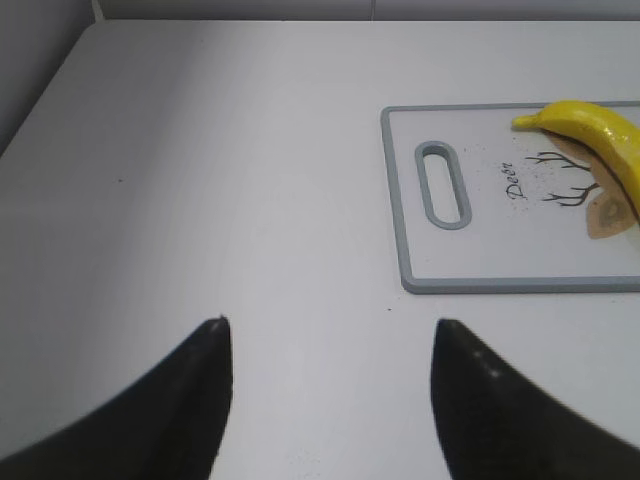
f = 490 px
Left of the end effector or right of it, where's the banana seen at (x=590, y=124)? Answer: Going by the photo, right.
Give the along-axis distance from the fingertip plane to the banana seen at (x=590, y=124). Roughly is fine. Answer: That'd be 36 centimeters.
